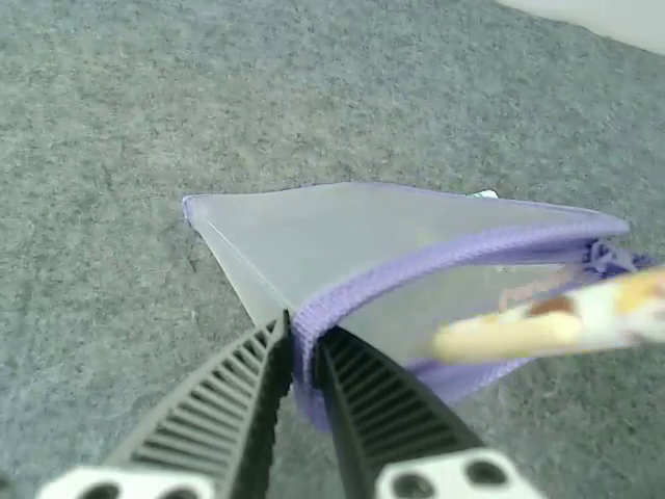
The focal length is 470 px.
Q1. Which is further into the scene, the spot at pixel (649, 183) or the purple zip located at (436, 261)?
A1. the spot at pixel (649, 183)

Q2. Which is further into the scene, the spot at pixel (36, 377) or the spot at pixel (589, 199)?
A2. the spot at pixel (589, 199)

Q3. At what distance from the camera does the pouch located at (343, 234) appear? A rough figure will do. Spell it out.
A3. eleven inches

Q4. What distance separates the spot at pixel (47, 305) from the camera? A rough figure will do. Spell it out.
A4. nine inches

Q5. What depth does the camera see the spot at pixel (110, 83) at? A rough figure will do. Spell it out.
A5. eleven inches

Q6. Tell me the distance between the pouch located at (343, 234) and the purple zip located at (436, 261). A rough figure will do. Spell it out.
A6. six inches

